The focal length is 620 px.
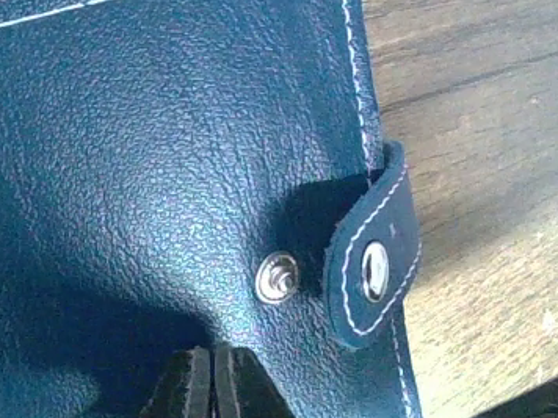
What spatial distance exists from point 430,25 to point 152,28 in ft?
0.269

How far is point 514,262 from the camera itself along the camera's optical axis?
0.173 metres

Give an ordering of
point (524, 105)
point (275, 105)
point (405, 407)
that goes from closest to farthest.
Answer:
1. point (275, 105)
2. point (405, 407)
3. point (524, 105)

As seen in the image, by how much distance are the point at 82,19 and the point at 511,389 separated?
155 millimetres

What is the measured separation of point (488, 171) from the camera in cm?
16.2

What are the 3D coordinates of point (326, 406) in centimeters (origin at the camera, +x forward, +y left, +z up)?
(11.1, -0.8, -3.4)

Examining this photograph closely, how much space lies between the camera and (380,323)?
0.341 feet

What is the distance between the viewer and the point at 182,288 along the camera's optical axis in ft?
0.300

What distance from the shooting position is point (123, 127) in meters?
0.082

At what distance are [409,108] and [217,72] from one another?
67 millimetres

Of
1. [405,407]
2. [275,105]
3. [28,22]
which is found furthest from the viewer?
[405,407]

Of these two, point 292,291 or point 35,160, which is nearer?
point 35,160

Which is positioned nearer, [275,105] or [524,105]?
[275,105]

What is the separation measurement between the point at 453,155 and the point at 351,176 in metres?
0.058

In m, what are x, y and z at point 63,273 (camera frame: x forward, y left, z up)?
(0.083, 0.030, -0.009)

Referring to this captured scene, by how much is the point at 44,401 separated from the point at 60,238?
0.079ft

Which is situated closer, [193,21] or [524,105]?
[193,21]

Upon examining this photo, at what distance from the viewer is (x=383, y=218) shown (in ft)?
0.339

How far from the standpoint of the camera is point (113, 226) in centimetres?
8.5

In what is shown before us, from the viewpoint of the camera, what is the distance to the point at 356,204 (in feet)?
0.330

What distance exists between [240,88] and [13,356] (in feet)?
0.164

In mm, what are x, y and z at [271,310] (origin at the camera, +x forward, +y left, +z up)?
(100, 1, -16)

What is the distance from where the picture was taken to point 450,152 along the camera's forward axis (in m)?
0.153
